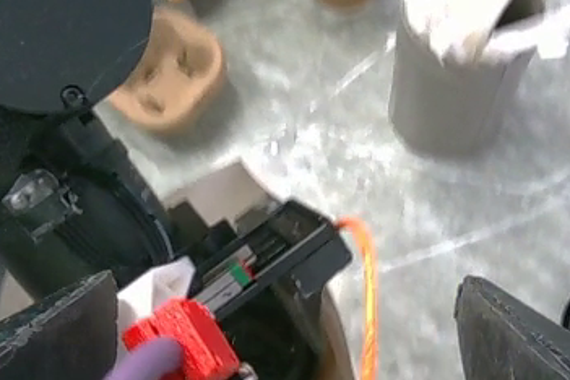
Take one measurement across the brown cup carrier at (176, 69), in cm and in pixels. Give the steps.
Actual size: about 11.1 cm
Edge pixels: (144, 129), (201, 24)
Apparent size = sqrt((201 - 144)^2 + (129 - 24)^2) = 119 px
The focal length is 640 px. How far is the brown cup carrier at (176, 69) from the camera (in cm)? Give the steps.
Distance from the camera = focal length * actual size / apparent size = 640 * 11.1 / 119 = 59.7 cm
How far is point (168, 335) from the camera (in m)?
0.139
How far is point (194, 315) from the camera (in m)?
0.141
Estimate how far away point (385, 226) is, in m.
0.565
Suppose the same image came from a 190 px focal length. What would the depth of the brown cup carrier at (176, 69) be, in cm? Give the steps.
Distance from the camera = focal length * actual size / apparent size = 190 * 11.1 / 119 = 17.7 cm
